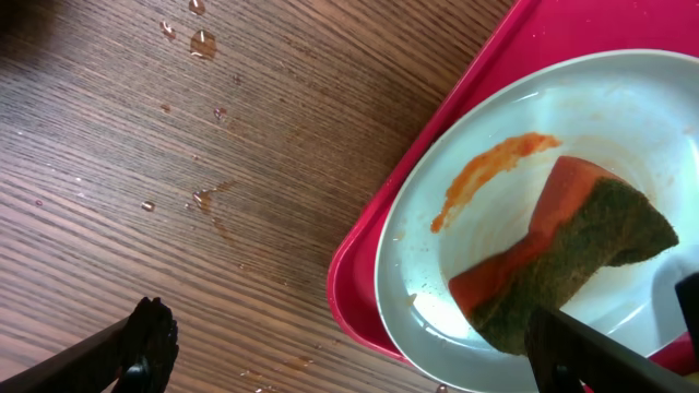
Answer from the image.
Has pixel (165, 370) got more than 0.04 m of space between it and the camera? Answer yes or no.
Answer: Yes
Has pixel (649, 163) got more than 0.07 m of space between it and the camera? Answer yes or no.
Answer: Yes
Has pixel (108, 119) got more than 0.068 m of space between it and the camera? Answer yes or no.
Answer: Yes
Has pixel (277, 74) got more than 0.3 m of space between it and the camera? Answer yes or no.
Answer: No
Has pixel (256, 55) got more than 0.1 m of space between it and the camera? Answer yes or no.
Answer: Yes
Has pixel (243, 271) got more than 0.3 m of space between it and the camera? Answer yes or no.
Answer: No
